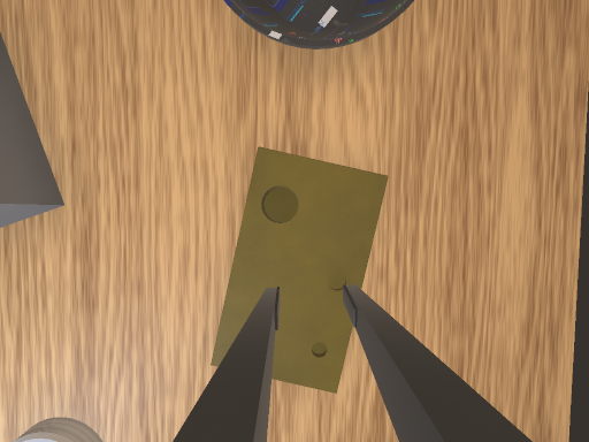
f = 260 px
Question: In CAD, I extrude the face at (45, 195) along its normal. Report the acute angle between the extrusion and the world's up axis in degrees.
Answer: 90

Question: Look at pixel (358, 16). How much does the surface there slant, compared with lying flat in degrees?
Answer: 45

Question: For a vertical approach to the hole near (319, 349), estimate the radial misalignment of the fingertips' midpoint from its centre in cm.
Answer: 7.3

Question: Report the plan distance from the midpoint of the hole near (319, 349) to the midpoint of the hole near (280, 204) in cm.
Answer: 12.8

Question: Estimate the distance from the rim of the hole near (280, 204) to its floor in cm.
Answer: 1.8

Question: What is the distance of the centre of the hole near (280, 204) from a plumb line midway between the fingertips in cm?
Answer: 5.6

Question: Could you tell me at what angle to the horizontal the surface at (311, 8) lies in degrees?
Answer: 0

